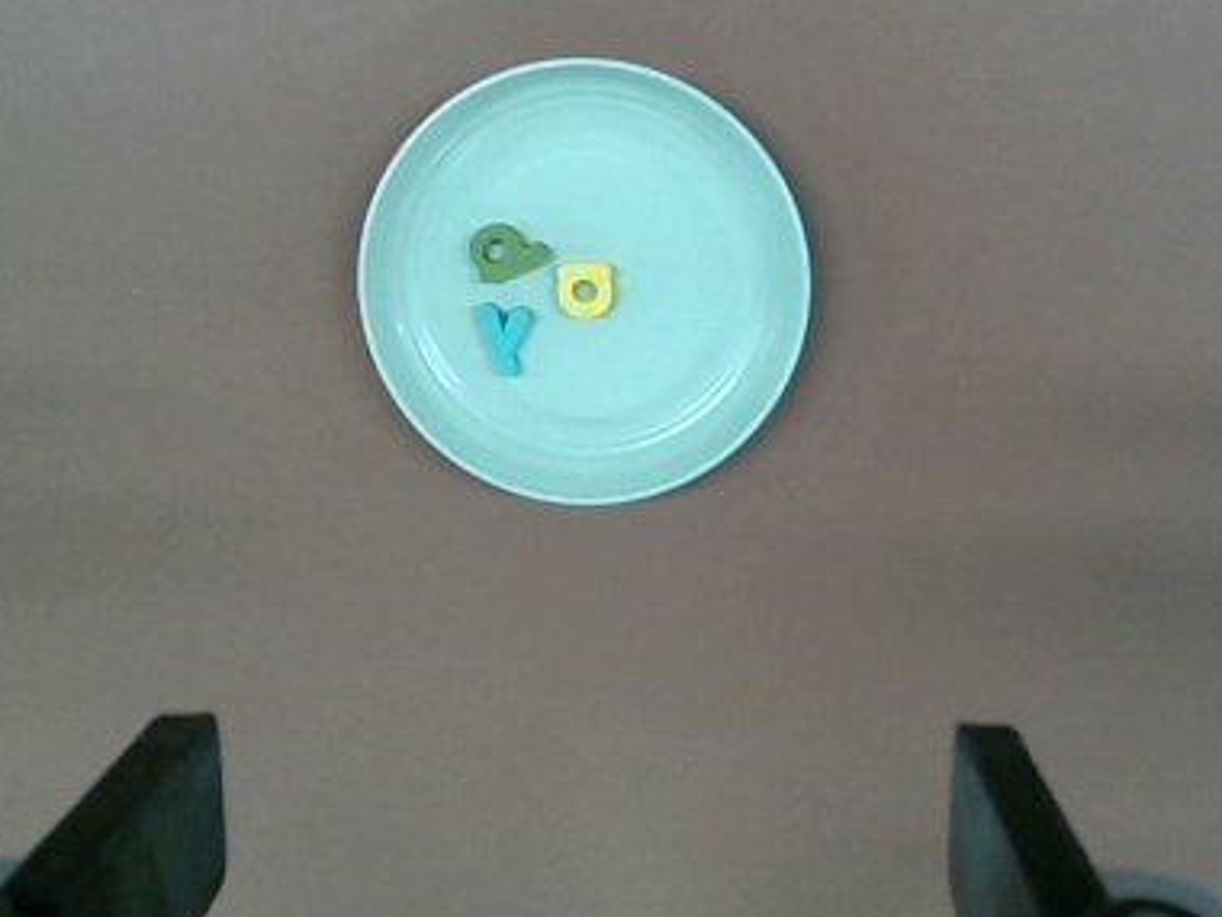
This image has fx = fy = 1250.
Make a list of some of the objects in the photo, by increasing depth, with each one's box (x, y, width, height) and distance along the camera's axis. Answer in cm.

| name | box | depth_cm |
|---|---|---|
| yellow letter | [556, 261, 58, 58] | 56.8 |
| turquoise plate | [357, 58, 453, 447] | 57.0 |

